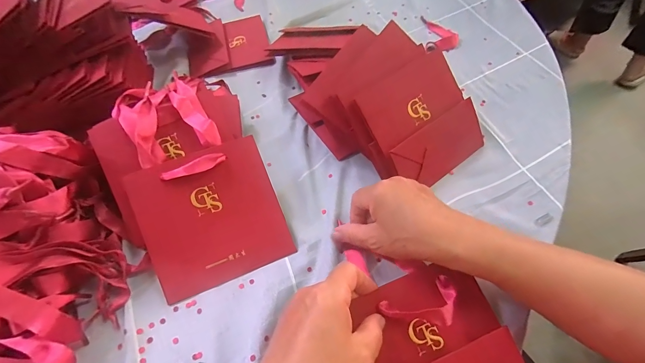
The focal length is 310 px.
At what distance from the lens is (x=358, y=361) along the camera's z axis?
20.9cm

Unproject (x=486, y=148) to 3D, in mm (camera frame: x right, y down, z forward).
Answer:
(216, -43, 409)

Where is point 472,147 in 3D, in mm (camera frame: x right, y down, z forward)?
(195, -45, 404)

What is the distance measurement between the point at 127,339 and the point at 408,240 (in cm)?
27.7

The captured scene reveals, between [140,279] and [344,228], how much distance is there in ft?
0.707

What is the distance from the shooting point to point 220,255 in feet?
1.067

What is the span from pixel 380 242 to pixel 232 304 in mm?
161

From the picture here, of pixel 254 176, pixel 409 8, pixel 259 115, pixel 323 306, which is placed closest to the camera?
pixel 323 306

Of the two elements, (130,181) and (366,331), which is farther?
(130,181)

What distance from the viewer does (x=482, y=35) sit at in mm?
557

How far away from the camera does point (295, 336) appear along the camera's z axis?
210mm

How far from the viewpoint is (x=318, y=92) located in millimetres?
370

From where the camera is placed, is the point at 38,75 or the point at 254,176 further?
the point at 38,75

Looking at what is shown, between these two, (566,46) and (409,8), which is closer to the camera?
(409,8)

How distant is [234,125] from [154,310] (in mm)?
227

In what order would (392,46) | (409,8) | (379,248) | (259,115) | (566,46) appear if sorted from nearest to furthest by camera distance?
(379,248) < (392,46) < (259,115) < (409,8) < (566,46)

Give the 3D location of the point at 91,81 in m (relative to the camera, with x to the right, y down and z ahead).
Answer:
(-0.280, -0.122, 0.377)

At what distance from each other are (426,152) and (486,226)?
0.401 ft

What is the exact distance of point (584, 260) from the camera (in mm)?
257

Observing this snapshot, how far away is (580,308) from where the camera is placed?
248 mm

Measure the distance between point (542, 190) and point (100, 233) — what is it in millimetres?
509

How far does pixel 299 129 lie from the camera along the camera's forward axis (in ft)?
1.424

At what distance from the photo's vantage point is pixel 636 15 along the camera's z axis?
197.2cm
